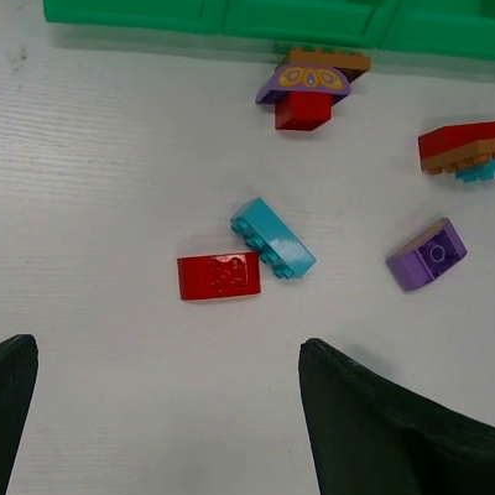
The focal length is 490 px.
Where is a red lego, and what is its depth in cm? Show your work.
Location: (229, 275)
Edges: (180, 279), (258, 273)
Size in pixels = sqrt((258 - 180)**2 + (279 - 273)**2) = 78 px
Physical size ~ 5.8 cm
Depth = focal length * physical size / size in pixels = 490 * 5.8 / 78 = 36.4 cm
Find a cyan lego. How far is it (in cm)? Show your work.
Location: (267, 235)
Edges: (242, 208), (303, 275)
Size in pixels = sqrt((303 - 242)**2 + (275 - 208)**2) = 91 px
Physical size ~ 6.5 cm
Depth = focal length * physical size / size in pixels = 490 * 6.5 / 91 = 35.0 cm
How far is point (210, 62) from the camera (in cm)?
36.3
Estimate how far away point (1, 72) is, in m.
0.34
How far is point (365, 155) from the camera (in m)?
0.39
